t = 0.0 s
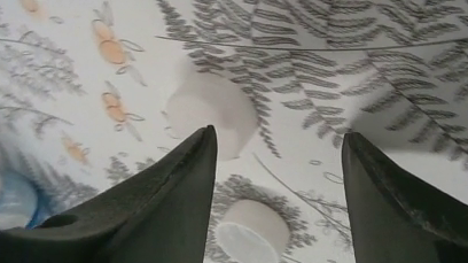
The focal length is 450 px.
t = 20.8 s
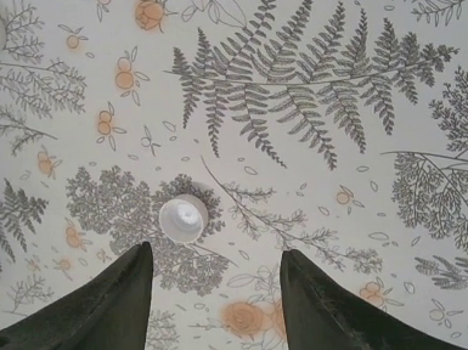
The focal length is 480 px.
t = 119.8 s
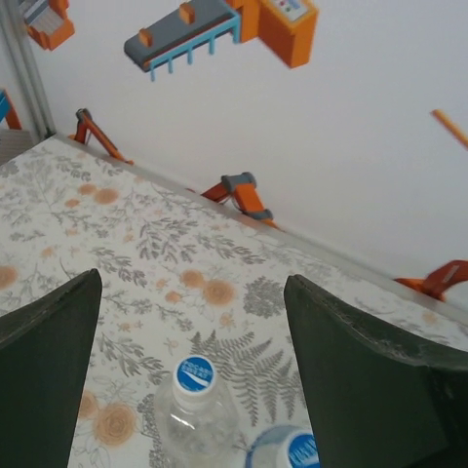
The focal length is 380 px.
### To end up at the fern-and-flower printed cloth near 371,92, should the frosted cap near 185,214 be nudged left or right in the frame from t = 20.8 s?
right

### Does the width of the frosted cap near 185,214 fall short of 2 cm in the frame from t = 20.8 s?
no

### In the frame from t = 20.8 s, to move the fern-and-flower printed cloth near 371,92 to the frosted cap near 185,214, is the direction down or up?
down

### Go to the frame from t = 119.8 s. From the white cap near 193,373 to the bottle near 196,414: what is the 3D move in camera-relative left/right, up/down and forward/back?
right: 0.2 cm, down: 3.3 cm, forward: 1.0 cm

